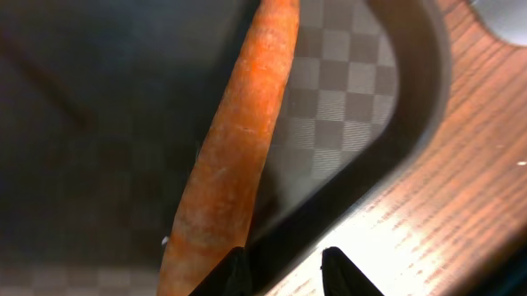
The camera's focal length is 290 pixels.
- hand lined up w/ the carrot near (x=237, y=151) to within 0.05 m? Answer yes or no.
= Yes.
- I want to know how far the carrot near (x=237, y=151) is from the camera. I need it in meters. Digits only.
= 0.098
